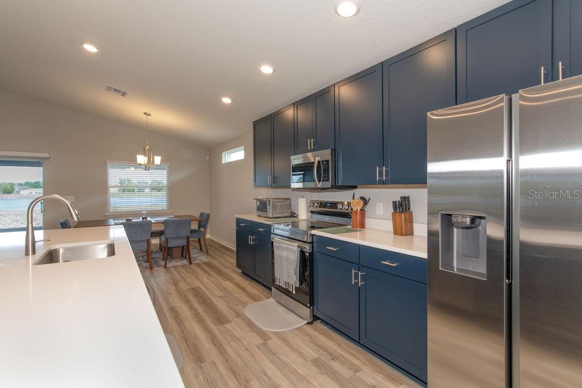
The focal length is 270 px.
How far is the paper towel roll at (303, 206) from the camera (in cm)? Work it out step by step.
Edge pixels: (302, 196), (303, 219)
Real span: about 32.0 cm
Span in the image = sqrt((303 - 302)^2 + (219 - 196)^2) = 23 px
Depth = focal length * real span / span in the image = 270 * 32.0 / 23 = 375.7 cm
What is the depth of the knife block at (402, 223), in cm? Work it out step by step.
Edge pixels: (402, 212), (402, 236)
Real span: about 21.5 cm
Span in the image = 236 - 212 = 24 px
Depth = focal length * real span / span in the image = 270 * 21.5 / 24 = 241.9 cm
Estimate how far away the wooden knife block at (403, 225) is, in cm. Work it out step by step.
Edge pixels: (402, 212), (402, 236)
Real span: about 21.5 cm
Span in the image = 236 - 212 = 24 px
Depth = focal length * real span / span in the image = 270 * 21.5 / 24 = 241.9 cm
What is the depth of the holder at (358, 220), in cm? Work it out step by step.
Edge pixels: (358, 210), (358, 229)
Real span: about 20.4 cm
Span in the image = 229 - 210 = 19 px
Depth = focal length * real span / span in the image = 270 * 20.4 / 19 = 289.9 cm
